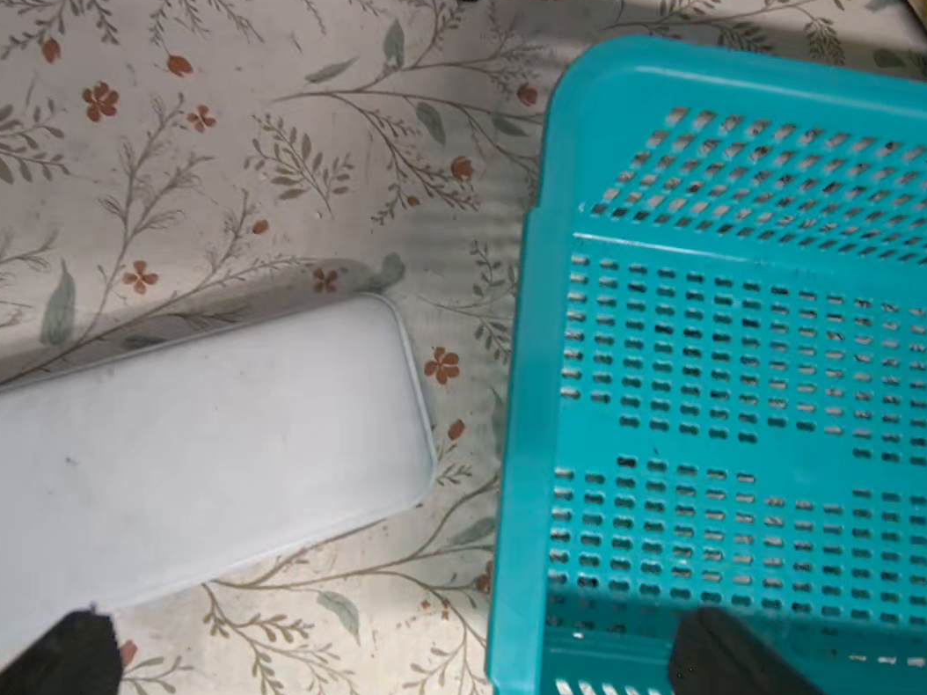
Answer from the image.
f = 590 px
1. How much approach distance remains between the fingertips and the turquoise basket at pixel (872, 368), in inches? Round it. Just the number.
7
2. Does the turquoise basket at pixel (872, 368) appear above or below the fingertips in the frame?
above
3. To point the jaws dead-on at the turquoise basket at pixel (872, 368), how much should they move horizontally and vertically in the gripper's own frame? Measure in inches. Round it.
10 right; 3 down
